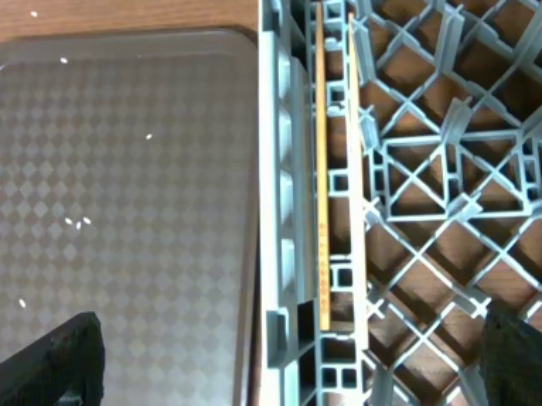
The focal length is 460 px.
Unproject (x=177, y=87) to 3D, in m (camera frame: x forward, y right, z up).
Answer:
(0.386, -0.078, 0.098)

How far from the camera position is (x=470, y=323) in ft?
0.993

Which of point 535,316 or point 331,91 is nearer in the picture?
point 535,316

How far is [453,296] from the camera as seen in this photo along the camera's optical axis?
0.302m

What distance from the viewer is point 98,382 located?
9.7cm

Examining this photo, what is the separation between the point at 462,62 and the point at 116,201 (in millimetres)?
292

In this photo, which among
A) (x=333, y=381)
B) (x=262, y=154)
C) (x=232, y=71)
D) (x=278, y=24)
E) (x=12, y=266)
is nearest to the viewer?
(x=262, y=154)

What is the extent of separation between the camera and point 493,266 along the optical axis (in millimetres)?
296

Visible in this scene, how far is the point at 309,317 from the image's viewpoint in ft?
1.036

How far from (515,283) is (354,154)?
0.137m

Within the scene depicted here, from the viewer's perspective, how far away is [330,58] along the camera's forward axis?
0.341 m

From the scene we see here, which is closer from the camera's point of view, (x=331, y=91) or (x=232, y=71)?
(x=331, y=91)

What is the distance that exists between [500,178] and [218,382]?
9.71 inches

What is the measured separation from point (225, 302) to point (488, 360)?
0.276 metres

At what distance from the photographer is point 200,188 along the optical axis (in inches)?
14.56

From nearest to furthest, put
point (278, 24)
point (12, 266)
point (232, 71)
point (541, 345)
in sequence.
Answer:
1. point (541, 345)
2. point (278, 24)
3. point (232, 71)
4. point (12, 266)

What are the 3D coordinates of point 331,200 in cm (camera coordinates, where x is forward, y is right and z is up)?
(32.9, 4.4, 0.2)

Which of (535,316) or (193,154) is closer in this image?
(535,316)

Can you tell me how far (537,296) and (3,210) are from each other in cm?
43.4

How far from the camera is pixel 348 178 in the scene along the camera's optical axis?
0.318 metres

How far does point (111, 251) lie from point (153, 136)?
0.100 meters

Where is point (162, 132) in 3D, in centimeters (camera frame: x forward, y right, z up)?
(38.5, -9.0, 5.9)

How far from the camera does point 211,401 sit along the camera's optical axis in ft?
1.140
